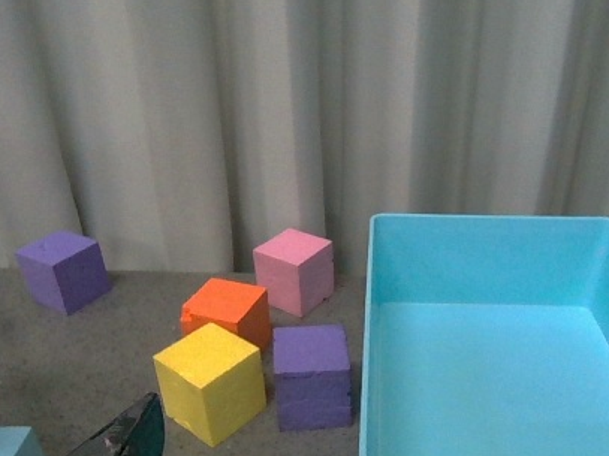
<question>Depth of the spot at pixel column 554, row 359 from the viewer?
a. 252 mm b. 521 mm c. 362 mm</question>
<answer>b</answer>
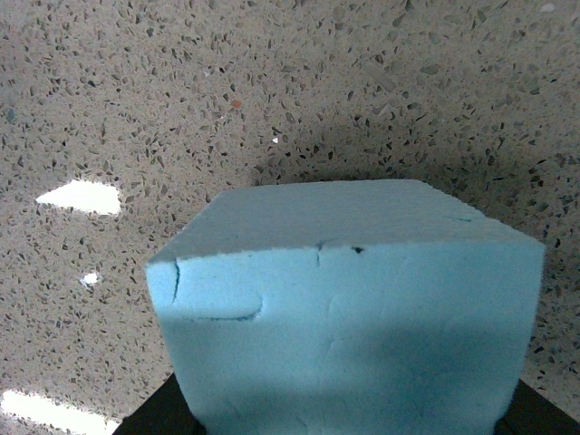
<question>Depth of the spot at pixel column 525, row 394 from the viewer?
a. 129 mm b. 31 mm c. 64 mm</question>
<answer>c</answer>
